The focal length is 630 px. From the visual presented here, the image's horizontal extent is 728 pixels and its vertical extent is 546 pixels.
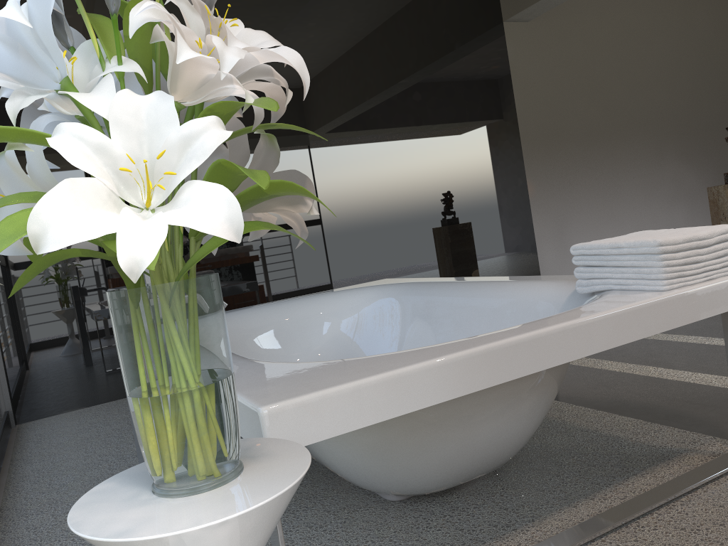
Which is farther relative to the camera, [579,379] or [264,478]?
[579,379]

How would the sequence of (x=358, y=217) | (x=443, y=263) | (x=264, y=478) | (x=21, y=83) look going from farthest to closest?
(x=443, y=263)
(x=358, y=217)
(x=264, y=478)
(x=21, y=83)

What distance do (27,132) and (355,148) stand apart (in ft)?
13.2

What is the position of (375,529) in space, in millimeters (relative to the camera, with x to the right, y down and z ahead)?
(30, 681, 1635)

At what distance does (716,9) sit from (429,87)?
3735 millimetres

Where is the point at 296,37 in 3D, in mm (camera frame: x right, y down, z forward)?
(-477, -1612, 4430)

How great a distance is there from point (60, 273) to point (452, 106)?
3.10 metres

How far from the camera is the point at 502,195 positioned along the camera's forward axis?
17.1 ft

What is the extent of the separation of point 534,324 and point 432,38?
4051 mm

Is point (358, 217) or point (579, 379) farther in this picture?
point (358, 217)

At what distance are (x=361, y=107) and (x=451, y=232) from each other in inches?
46.8

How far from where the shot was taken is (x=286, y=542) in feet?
5.40

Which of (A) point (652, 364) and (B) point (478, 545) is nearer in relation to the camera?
(B) point (478, 545)

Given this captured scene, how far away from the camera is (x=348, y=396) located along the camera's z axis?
1106mm

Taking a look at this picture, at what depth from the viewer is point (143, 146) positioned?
673mm

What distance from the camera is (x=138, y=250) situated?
1.95ft

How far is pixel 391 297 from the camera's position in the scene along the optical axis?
9.52ft

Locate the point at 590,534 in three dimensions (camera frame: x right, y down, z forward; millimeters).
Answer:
(504, 595, 1403)

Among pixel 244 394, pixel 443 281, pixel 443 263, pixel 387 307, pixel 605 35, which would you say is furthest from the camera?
pixel 605 35

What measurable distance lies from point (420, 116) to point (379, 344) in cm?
254

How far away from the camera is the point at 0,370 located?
11.5ft

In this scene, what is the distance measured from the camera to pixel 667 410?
2.15 metres

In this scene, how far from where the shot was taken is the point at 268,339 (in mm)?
2847
